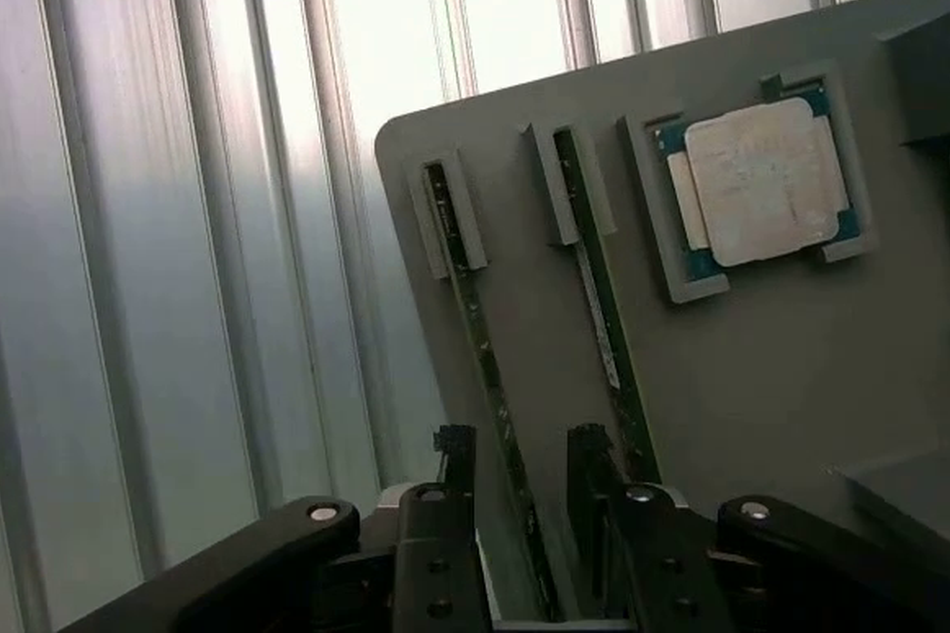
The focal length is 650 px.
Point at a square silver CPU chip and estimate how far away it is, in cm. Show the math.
Position in the image: (759, 184)
Edge pixels: (679, 202), (838, 162)
Apparent size = sqrt((838 - 679)^2 + (202 - 162)^2) = 164 px
Actual size ≈ 4.8 cm
Distance from the camera = focal length * actual size / apparent size = 650 * 4.8 / 164 = 19.0 cm
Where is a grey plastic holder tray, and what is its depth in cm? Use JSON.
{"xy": [816, 363], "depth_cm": 20.0}
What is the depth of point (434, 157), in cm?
18.5
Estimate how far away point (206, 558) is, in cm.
8.6
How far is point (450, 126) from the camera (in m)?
0.196
